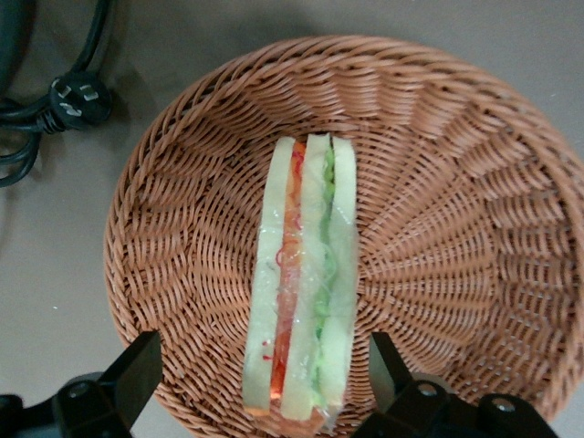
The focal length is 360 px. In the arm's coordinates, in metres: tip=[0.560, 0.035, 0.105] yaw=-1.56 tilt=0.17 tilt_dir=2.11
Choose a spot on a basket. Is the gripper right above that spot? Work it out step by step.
Basket: pixel (456, 237)
Spot straight below the gripper: (268, 337)
Offset right in the image: about 0.106 m
Offset up in the image: about 0.024 m
Image right, in the arm's axes = (cos(yaw), sin(yaw)) = (cos(-1.56), sin(-1.56)) = (0.011, -1.000)
Image up, in the arm's axes = (-sin(yaw), cos(yaw)) = (1.000, 0.011)
Move = offset right * image right + offset up * image up = 0.106 * (0.011, -1.000) + 0.024 * (1.000, 0.011) = (0.025, -0.106) m
New position = tip + move = (0.560, 0.035) + (0.025, -0.106) = (0.585, -0.071) m
Distance to move = sqrt(0.025^2 + (-0.106)^2) = 0.109 m
Lined up (within 0.02 m)? 0.109 >= 0.02, so no
